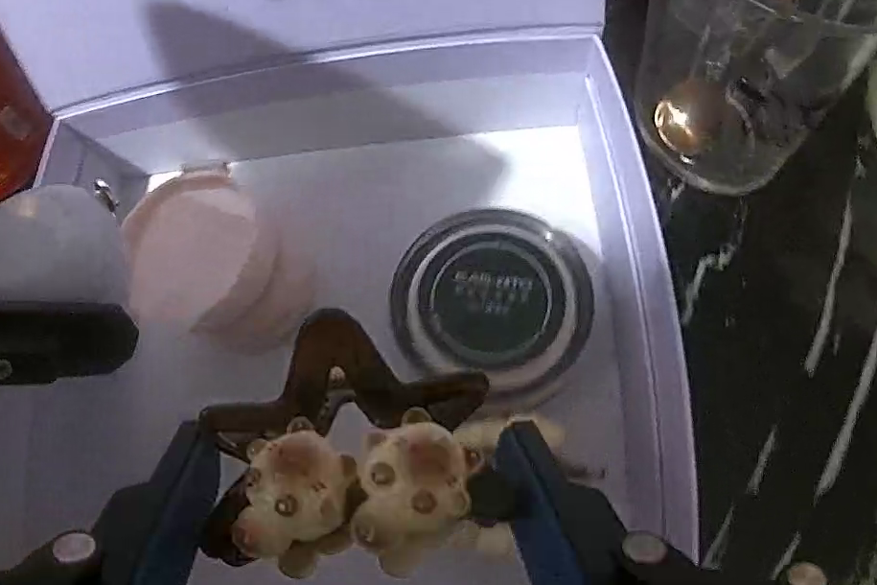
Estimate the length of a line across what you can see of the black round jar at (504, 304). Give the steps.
Physical size ≈ 6.2 cm
Edges: (397, 264), (589, 336)
Apparent size = √((589 - 397)² + (336 - 264)²) = 205 px
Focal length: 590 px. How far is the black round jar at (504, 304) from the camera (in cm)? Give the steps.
Depth = focal length · physical size / apparent size = 590 · 6.2 / 205 = 17.8 cm
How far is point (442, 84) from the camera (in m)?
0.200
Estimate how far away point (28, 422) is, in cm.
18.5
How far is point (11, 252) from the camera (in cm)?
12.2
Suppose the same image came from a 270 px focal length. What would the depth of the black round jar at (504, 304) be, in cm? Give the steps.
Depth = focal length · physical size / apparent size = 270 · 6.2 / 205 = 8.2 cm
